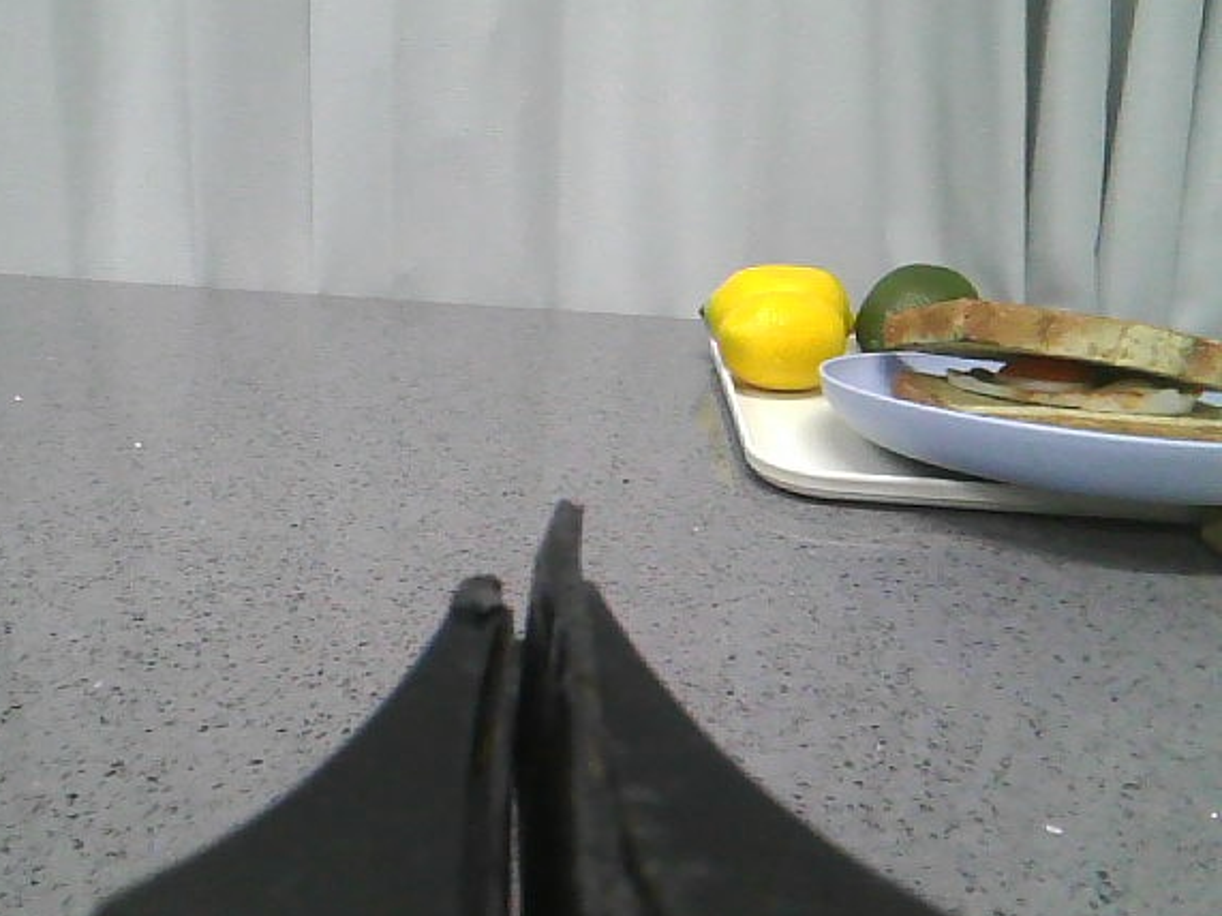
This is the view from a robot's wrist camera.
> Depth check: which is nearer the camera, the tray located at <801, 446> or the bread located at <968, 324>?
bread
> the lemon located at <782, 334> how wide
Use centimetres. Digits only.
7
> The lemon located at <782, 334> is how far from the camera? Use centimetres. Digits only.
57
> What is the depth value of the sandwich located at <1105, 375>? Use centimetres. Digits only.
47
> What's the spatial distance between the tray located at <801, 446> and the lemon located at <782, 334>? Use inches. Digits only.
3
